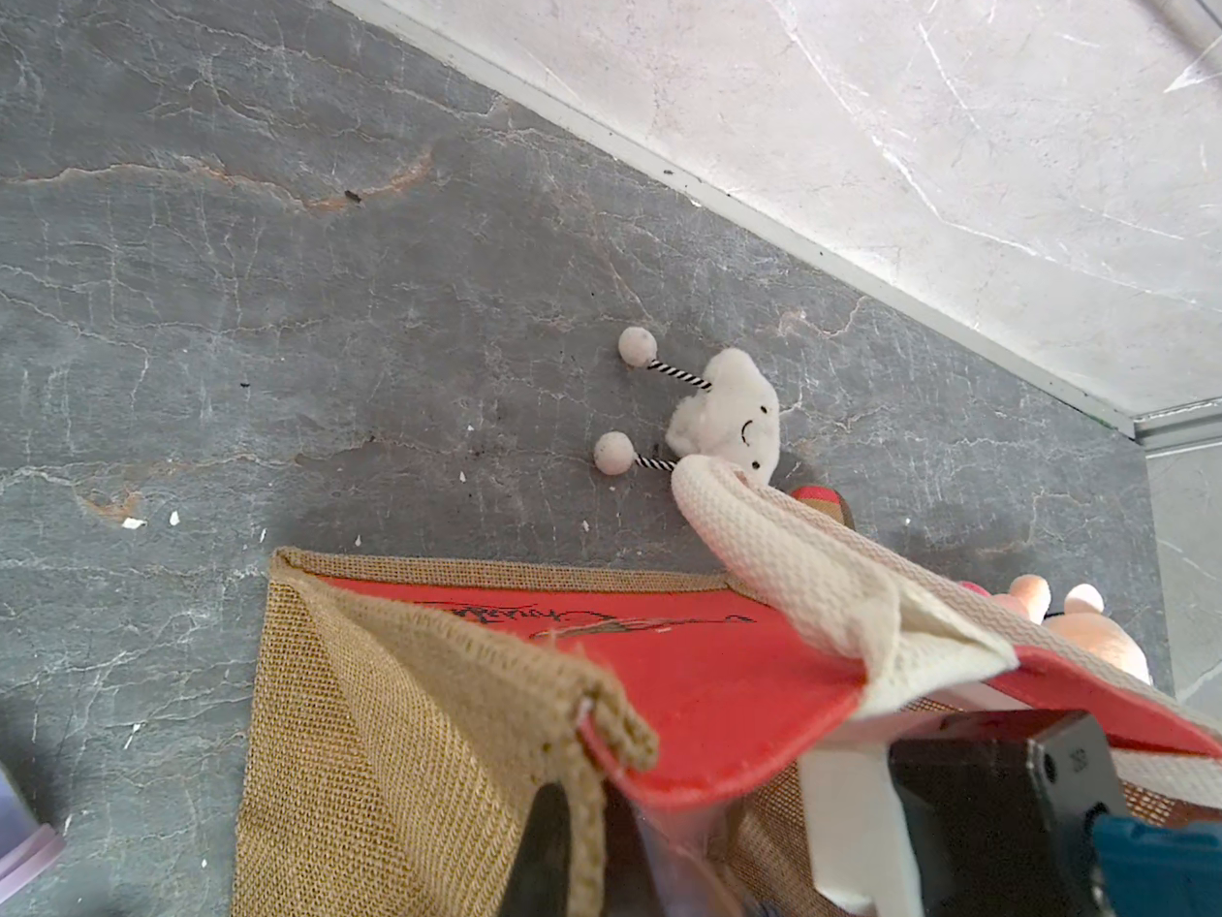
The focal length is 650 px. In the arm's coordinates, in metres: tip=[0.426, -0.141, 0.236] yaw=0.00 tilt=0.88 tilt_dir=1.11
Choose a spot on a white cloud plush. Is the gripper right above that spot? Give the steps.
White cloud plush: pixel (726, 407)
Spot straight below the gripper: (341, 725)
Error right in the picture ≈ 0.181 m
Error up in the picture ≈ 0.150 m
Picture right, in the arm's axes = (cos(yaw), sin(yaw)) = (cos(0.00), sin(0.00)) = (1.000, 0.000)
Picture up, in the arm's axes = (-sin(yaw), cos(yaw)) = (0.000, 1.000)
Move = error right · picture right + error up · picture up = 0.181 · (1.000, 0.000) + 0.150 · (0.000, 1.000) = (0.181, 0.150) m
New position = tip + move = (0.426, -0.141) + (0.181, 0.150) = (0.607, 0.009) m
Length of the move = √(0.181² + 0.150²) = 0.235 m
Lined up (within 0.02 m)? 0.235 ≥ 0.02, so no
